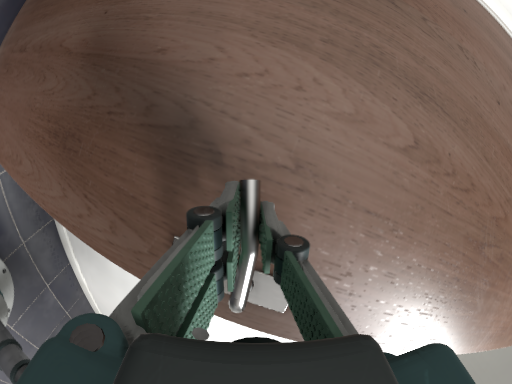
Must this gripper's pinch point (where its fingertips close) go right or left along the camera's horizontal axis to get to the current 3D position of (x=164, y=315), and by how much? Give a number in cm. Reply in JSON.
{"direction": "left", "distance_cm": 2.4}

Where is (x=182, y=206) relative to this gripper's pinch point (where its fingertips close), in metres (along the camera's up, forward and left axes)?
(0.011, 0.058, 0.075)

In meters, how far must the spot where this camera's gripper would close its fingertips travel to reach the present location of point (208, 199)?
0.074

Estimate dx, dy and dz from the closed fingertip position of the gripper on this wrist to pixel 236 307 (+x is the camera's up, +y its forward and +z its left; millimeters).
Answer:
(-72, -4, 11)

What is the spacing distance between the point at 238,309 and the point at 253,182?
11.0 centimetres

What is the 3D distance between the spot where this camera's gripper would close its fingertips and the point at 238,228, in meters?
0.013

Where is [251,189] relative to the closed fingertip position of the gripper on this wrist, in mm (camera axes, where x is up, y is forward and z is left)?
(29, -8, -2)

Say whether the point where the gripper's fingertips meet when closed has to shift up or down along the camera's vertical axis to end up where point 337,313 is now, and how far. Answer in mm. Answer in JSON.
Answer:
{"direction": "down", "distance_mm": 24}

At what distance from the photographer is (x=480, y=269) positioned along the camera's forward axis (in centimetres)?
21.7

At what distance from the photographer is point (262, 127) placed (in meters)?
0.222

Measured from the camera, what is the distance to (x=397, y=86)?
209 mm

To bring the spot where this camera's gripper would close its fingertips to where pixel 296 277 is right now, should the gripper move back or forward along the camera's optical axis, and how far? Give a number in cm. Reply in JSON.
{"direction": "back", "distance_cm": 7.8}

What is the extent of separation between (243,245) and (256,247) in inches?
0.40

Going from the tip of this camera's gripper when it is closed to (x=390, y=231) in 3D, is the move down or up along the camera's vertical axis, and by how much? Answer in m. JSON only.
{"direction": "down", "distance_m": 0.020}

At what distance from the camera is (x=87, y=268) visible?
3.307 feet

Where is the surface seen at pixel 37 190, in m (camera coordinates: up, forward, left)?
(0.003, 0.246, 0.377)

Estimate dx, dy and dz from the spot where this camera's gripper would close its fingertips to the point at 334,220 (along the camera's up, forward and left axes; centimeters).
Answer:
(-0.4, 5.1, -9.0)

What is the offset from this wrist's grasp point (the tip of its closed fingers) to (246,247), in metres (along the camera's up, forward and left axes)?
(-0.016, -0.008, 0.002)

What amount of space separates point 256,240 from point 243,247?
0.038 ft

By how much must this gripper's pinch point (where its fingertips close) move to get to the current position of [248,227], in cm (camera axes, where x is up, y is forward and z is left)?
(0.0, -0.8, 0.0)
